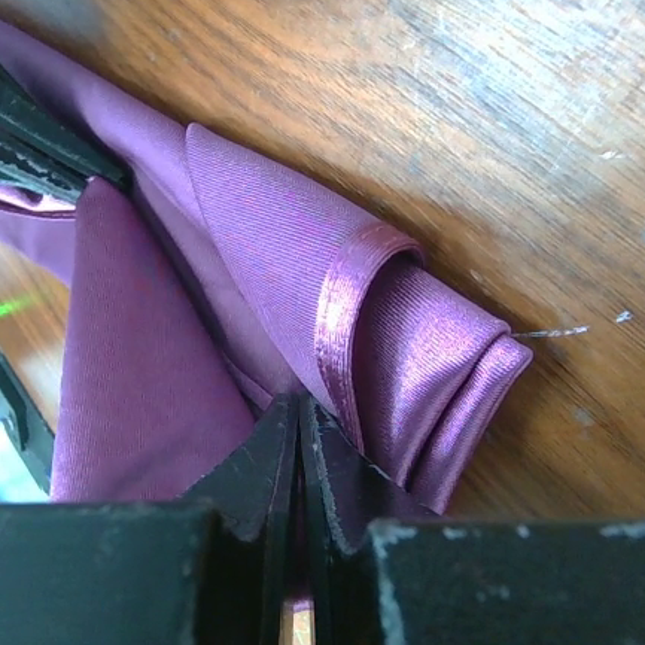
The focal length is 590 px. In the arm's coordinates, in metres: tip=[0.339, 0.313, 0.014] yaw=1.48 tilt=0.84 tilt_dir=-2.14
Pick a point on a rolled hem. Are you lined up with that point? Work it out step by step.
Rolled hem: at (337, 318)
Where the gripper would land, going straight down: (301, 406)
Offset right in the picture ≈ 0.026 m
Offset up in the picture ≈ 0.043 m
Picture right, in the arm's axes = (cos(yaw), sin(yaw)) = (cos(1.48), sin(1.48)) = (0.091, 0.996)
Picture up, in the arm's axes = (-sin(yaw), cos(yaw)) = (-0.996, 0.091)
Move = offset right × picture right + offset up × picture up = 0.026 × (0.091, 0.996) + 0.043 × (-0.996, 0.091) = (-0.040, 0.030) m
New position = tip + move = (0.339, 0.313) + (-0.040, 0.030) = (0.299, 0.343) m
Distance to move = √((-0.040)² + 0.030²) = 0.050 m
Lined up (within 0.02 m)? 0.050 ≥ 0.02, so no
